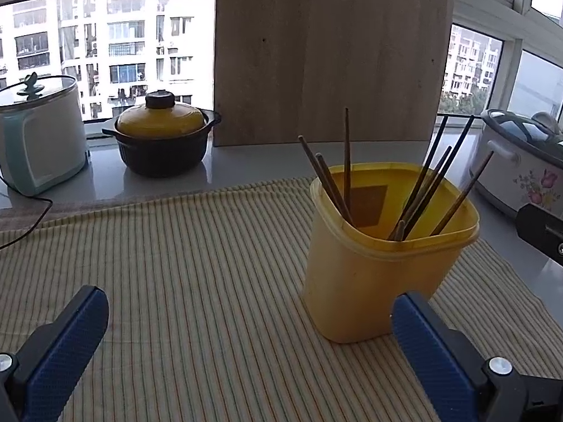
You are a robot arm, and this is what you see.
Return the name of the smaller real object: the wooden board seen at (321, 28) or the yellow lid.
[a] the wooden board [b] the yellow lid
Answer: b
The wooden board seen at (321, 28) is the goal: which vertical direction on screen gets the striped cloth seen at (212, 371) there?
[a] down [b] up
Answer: b
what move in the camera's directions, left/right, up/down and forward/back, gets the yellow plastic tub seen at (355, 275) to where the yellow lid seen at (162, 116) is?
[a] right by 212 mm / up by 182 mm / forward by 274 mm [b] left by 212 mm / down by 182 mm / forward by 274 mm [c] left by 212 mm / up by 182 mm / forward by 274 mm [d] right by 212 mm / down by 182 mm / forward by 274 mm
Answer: c
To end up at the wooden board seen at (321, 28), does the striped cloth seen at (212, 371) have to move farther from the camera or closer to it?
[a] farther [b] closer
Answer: a
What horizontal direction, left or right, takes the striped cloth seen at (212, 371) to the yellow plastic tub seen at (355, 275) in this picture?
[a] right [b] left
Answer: a
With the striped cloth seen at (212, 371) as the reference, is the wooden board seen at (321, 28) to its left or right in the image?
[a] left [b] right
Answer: b
